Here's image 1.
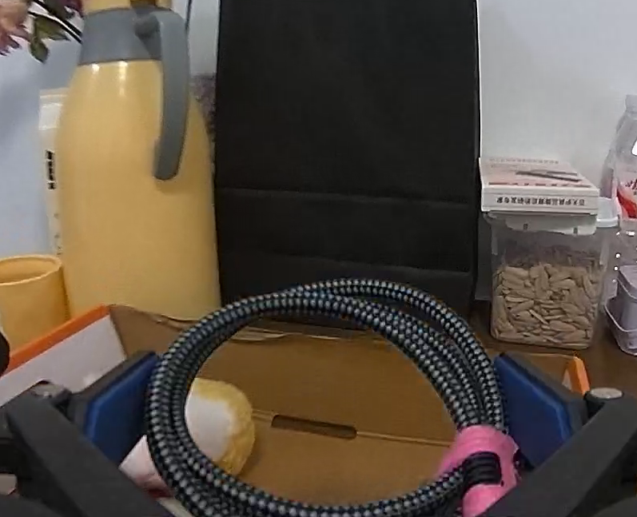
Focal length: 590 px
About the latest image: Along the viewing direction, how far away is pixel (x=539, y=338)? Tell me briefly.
Pixel (x=539, y=338) sits about 499 mm away.

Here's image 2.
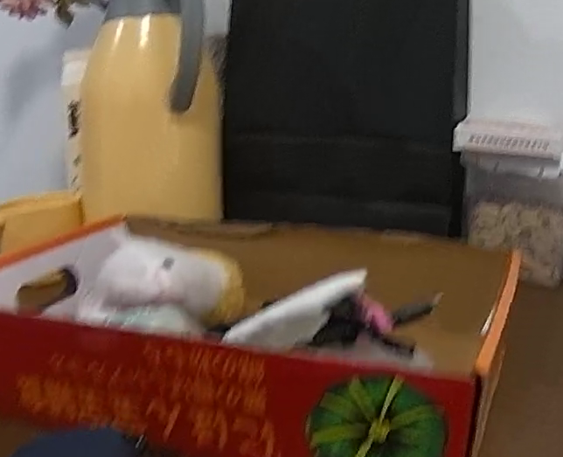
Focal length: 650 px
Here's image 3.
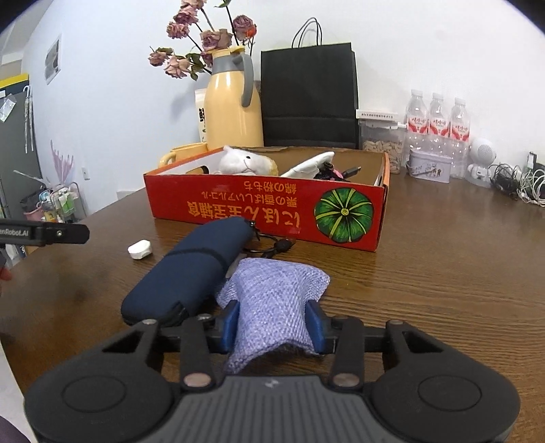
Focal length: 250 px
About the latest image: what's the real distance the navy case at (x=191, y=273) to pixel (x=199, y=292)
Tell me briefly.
That's roughly 17 mm.

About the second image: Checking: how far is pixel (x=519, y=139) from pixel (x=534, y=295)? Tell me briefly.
It's about 143 mm.

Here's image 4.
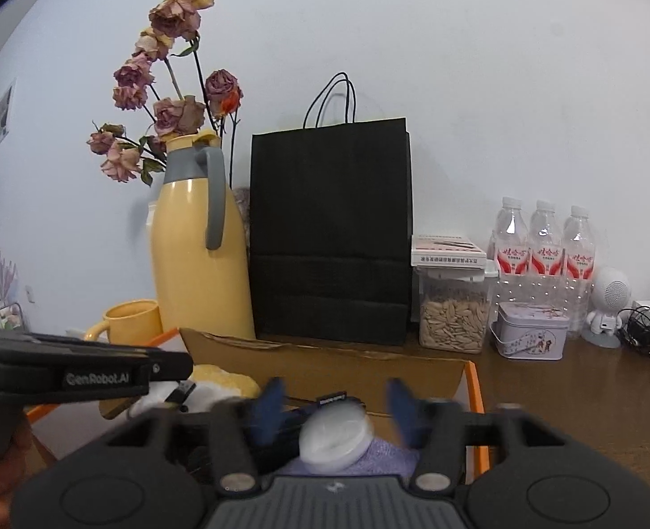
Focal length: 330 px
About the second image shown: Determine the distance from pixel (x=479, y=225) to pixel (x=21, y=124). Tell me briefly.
Roughly 716 mm.

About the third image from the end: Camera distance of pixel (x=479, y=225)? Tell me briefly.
About 606 mm.

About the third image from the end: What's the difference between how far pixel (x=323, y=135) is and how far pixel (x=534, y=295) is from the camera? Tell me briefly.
Depth difference is 114 mm.

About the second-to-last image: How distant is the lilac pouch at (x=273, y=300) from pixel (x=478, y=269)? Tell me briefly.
It's about 233 mm.

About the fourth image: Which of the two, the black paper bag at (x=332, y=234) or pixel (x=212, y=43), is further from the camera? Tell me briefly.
It would be pixel (x=212, y=43).

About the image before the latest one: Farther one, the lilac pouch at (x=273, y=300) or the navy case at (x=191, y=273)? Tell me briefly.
The navy case is the more distant one.

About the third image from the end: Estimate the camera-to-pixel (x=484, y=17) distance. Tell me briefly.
Somewhere near 686 mm.

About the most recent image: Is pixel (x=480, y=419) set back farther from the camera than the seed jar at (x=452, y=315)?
No.

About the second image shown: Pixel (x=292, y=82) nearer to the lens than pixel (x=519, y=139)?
No.

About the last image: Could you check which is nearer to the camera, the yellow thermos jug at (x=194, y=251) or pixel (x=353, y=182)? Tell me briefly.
It's the yellow thermos jug at (x=194, y=251).

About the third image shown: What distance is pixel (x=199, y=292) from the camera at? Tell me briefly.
167 mm, roughly.

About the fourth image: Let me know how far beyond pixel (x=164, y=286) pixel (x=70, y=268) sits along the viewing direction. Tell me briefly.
My estimate is 492 mm.

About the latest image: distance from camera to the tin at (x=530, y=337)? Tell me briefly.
It's about 385 mm away.

